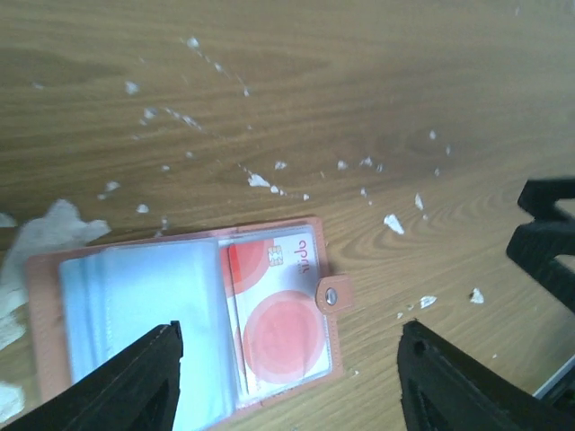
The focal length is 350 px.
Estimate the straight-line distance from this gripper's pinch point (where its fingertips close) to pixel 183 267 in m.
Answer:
0.097

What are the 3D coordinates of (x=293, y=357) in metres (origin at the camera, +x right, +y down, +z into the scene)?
(0.004, 0.081, 0.207)

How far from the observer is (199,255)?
0.597ft

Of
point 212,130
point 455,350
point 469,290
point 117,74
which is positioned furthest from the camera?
point 469,290

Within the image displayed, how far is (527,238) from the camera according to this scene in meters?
0.133

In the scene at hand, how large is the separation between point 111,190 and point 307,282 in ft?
0.394

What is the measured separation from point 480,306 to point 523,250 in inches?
8.23

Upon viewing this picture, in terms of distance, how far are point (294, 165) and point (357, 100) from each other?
77mm

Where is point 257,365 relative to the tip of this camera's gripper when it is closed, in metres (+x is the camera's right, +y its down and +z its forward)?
(-0.017, 0.047, 0.101)

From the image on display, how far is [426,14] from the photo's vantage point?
30.6 centimetres

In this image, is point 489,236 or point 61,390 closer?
point 61,390

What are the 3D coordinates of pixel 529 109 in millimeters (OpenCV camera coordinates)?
(269, -122, 385)

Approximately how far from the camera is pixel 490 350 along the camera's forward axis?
319 millimetres

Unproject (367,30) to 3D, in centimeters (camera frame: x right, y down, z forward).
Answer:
(6.2, -14.5, 26.9)

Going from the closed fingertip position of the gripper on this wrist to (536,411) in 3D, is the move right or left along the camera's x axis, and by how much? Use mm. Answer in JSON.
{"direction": "right", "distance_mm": 37}

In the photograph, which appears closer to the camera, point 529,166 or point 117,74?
point 117,74

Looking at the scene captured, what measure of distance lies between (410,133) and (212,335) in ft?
0.707

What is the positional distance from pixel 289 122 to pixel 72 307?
15.8 cm

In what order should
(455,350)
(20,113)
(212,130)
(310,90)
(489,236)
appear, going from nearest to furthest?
(455,350), (20,113), (212,130), (310,90), (489,236)

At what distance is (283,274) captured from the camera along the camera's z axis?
20.8 cm

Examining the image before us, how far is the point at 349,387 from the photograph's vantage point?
9.31 inches

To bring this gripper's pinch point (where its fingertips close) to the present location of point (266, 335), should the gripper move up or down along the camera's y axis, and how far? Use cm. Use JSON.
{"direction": "down", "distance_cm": 3.2}

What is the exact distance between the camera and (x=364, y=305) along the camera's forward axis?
0.248m

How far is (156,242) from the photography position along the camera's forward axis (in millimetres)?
182

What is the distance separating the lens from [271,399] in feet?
0.683

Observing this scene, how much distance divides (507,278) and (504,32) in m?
0.258
